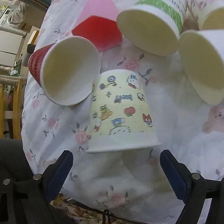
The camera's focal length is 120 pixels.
How wide is the cartoon cup seen at [121, 111] from the gripper's point of view?
A) 9.7 cm B) 5.0 cm
B

For this photo, is the red ribbed cup seen at [65, 69] or the floral sheet seen at [210, 154] closer to the camera?
A) the red ribbed cup B) the floral sheet
B

How far away does the cartoon cup seen at [121, 111] sit from the point where this was shot?
A) 43.7 cm B) 19.9 cm C) 9.0 cm D) 96.0 cm
C

